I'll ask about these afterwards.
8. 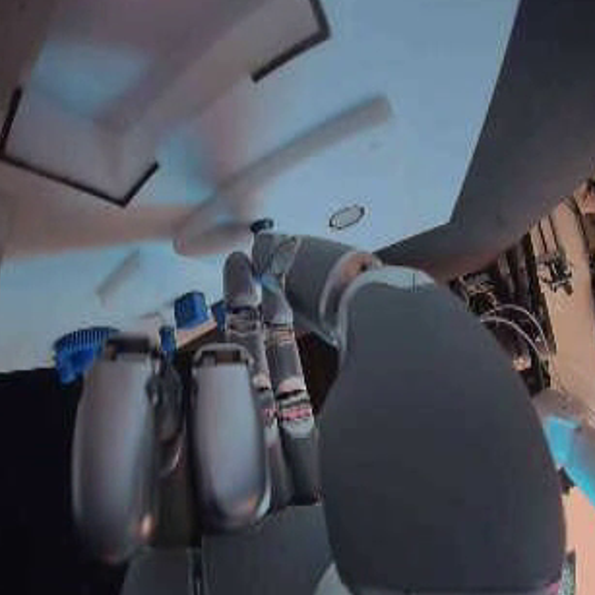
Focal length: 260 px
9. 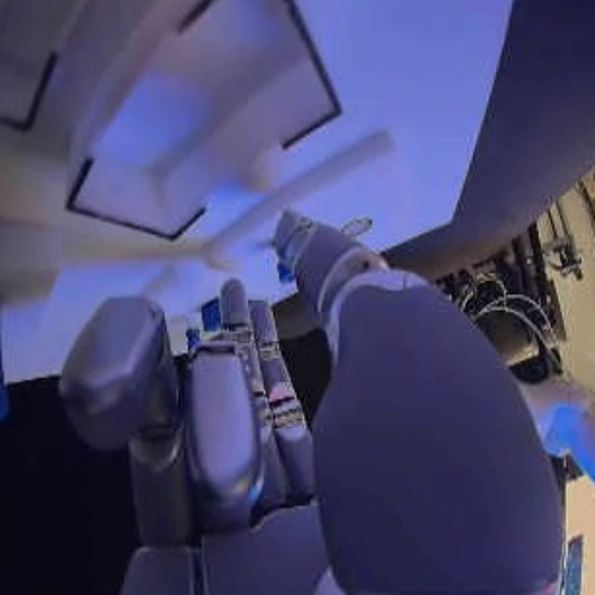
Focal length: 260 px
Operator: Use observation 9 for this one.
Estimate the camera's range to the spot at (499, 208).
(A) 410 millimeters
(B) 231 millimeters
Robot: (B)
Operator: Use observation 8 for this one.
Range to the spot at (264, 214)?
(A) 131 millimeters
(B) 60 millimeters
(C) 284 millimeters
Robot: (A)
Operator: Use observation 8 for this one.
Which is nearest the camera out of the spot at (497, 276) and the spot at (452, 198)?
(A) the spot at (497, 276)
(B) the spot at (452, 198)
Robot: (B)
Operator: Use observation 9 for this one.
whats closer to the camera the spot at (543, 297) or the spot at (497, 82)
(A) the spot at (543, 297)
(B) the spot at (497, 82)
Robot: (B)
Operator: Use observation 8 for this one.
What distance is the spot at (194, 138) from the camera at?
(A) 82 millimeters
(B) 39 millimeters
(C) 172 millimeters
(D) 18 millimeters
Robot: (A)
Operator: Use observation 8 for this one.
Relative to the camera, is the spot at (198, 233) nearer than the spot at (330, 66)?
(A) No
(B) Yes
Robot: (A)
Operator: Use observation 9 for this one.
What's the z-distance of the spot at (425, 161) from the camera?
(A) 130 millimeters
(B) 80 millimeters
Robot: (A)
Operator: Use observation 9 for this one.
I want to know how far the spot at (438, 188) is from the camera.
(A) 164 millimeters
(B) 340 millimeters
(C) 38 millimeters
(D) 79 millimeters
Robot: (A)
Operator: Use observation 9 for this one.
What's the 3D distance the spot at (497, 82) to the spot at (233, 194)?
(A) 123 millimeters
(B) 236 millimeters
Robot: (A)
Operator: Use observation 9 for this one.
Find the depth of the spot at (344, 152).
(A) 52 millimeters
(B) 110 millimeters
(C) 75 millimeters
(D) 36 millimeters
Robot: (B)
